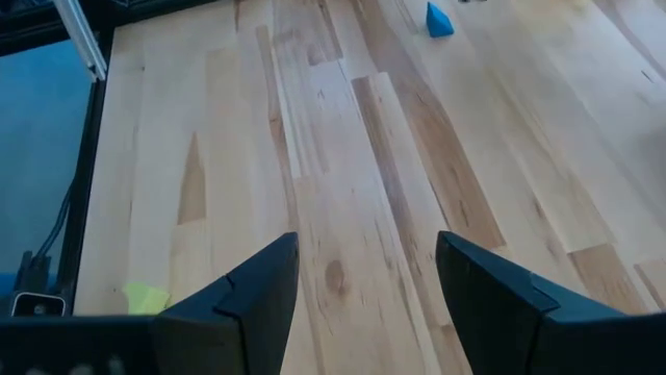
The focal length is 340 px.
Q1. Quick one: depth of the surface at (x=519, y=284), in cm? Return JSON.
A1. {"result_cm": 6.9}

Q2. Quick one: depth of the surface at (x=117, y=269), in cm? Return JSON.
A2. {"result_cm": 33.2}

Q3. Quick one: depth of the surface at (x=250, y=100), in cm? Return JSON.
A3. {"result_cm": 40.9}

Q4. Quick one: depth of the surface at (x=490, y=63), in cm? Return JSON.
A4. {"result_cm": 38.9}

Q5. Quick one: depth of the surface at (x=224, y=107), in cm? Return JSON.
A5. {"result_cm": 40.9}

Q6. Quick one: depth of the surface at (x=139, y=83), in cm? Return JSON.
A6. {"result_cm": 44.7}

